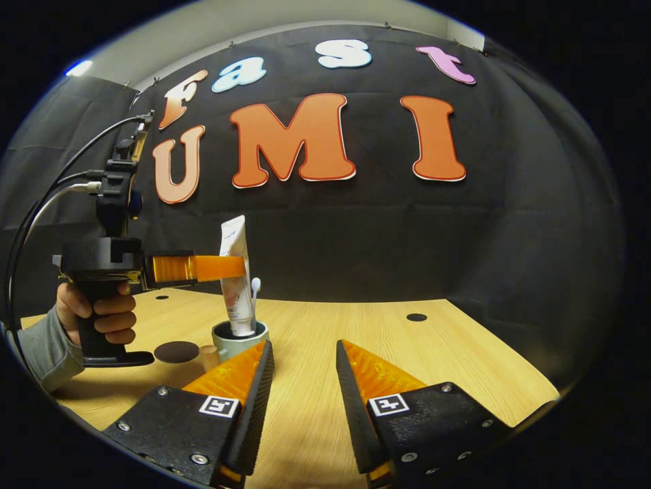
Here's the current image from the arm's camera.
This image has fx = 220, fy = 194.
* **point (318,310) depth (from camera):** 22.7 in
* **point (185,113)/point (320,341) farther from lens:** point (185,113)
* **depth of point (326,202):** 22.4 in
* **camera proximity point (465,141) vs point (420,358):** point (420,358)
